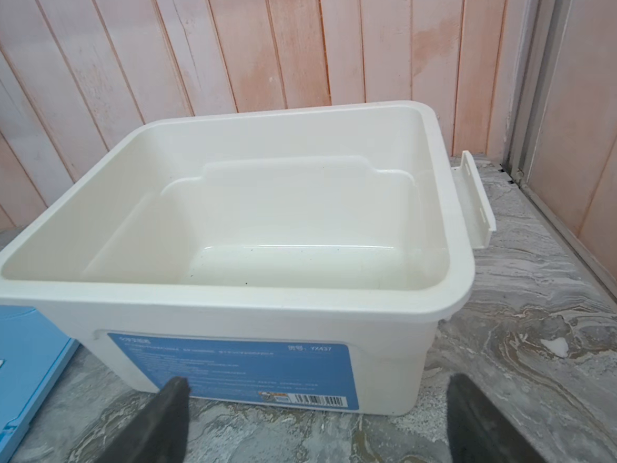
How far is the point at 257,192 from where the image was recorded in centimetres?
42.5

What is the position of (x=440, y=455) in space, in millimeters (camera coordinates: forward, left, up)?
(287, -102, -160)

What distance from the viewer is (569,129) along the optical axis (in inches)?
17.31

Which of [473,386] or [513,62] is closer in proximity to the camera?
[473,386]

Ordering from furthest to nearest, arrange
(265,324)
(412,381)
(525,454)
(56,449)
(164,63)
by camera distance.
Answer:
(164,63) > (56,449) > (412,381) > (265,324) > (525,454)

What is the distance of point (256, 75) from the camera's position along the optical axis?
48.1cm

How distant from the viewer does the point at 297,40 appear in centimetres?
45.4

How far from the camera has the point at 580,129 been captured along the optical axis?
0.423 metres

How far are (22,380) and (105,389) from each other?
3.82 inches

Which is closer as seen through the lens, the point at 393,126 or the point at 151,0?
the point at 393,126

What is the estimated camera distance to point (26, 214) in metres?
0.608

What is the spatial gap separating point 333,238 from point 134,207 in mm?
229

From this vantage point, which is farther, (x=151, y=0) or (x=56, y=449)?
(x=151, y=0)

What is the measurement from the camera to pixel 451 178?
0.800 feet

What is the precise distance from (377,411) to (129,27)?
502 millimetres

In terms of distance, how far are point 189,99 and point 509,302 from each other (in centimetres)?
47.2

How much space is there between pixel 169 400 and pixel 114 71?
51.3cm

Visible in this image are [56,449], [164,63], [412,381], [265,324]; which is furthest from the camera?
[164,63]

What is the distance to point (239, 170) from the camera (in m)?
0.411

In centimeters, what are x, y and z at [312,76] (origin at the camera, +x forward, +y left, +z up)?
(48.2, -0.4, 20.9)

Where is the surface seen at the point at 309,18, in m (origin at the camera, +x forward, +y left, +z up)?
(0.437, -0.001, 0.263)

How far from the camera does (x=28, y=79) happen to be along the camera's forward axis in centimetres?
47.6

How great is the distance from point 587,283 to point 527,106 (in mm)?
249
